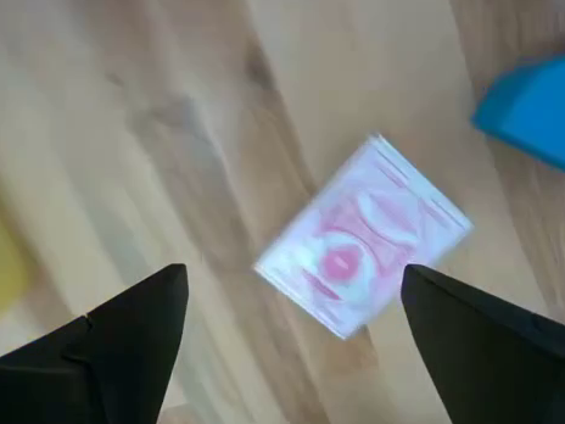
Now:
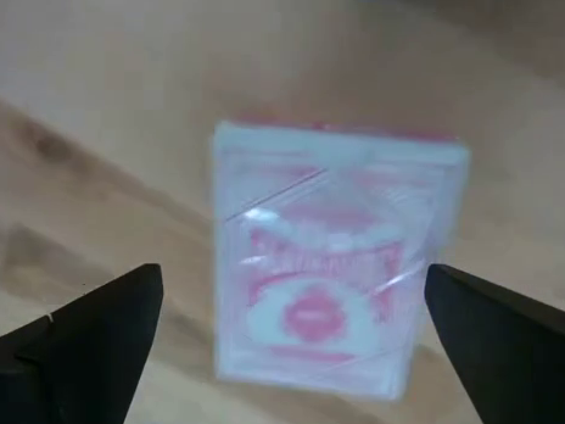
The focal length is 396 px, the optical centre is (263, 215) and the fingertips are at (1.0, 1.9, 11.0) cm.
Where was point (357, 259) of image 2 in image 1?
[387, 244]
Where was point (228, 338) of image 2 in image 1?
[283, 248]
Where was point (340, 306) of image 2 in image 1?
[359, 265]
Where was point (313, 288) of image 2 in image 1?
[353, 247]
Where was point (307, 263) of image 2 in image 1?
[362, 232]
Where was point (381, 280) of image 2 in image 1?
[389, 262]
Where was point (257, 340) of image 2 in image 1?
[297, 259]
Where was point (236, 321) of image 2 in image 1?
[297, 241]
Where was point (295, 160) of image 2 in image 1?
[399, 175]
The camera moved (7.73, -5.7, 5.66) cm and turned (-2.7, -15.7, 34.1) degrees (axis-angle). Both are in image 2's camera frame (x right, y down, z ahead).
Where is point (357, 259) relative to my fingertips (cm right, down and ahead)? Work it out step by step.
In image 1: (387, 244)
Lens distortion: small
Without the rotation = (387, 244) rotated by (2.7, 15.7, -34.1) degrees = (503, 110)
Parallax in y = 110 - 259 = -149 px
Pixels from centre = 110 - 215 = -105 px
Depth = (focal length * move down - pixels from centre * move ahead) / parallax = (396 * (-5.7) - (-105) * 5.66) / (-149) = (-2257.2 - (-594.3)) / (-149) = -1662.9 / (-149) = 11.2 cm
Right of the camera = (x - centre x) * depth / focal length = (357 - 263) * 11.2 / 396 = 2.7 cm
Down from the camera = (y - centre y) * depth / focal length = (259 - 215) * 11.2 / 396 = 1.2 cm
From the fingertips = (right, down, depth) - fingertips = (2.7, 1.2, 11.2) - (1.0, 1.9, 11.0) = (1.7, -0.7, 0.2) cm
Would the fingertips close on that exact spot? yes
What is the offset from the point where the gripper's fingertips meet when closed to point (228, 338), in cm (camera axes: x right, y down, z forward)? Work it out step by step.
In image 1: (283, 248)
Lens distortion: small
Without the rotation = (283, 248) rotated by (2.7, 15.7, -34.1) degrees = (400, 181)
Parallax in x = 400 - 228 = 172 px
Pixels from centre = 400 - 263 = 137 px
Depth = (focal length * move right - pixels from centre * move ahead) / parallax = (396 * 7.73 - 137 * 5.66) / 172 = (3061.08 - 775.42) / 172 = 2285.66 / 172 = 13.3 cm
Right of the camera = (x - centre x) * depth / focal length = (228 - 263) * 13.3 / 396 = -1.2 cm
Down from the camera = (y - centre y) * depth / focal length = (338 - 215) * 13.3 / 396 = 4.1 cm
From the fingertips = (right, down, depth) - fingertips = (-1.2, 4.1, 13.3) - (1.0, 1.9, 11.0) = (-2.2, 2.2, 2.3) cm
Would the fingertips close on that exact spot? no
